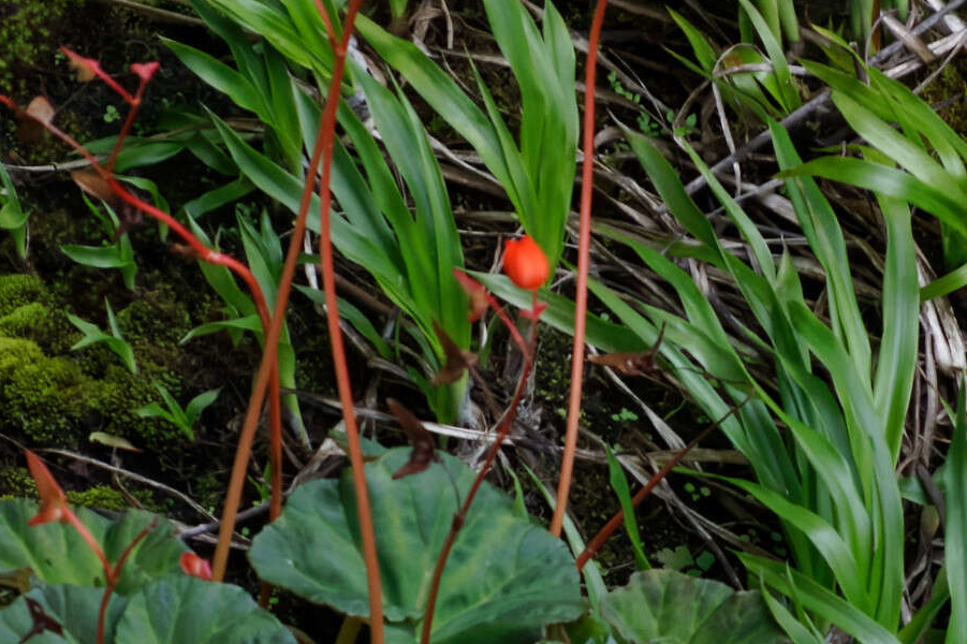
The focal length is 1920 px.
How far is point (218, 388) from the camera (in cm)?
70.0
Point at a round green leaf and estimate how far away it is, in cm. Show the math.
Pixel: (408, 553)
Opposite edges: (279, 518), (575, 613)
Size in the image = sqrt((575 - 279)**2 + (613 - 518)**2) = 311 px
Real size ~ 9.1 cm
Depth = focal length * real size / size in the image = 1920 * 9.1 / 311 = 56.2 cm
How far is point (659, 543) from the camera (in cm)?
68.7
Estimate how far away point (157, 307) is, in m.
0.712
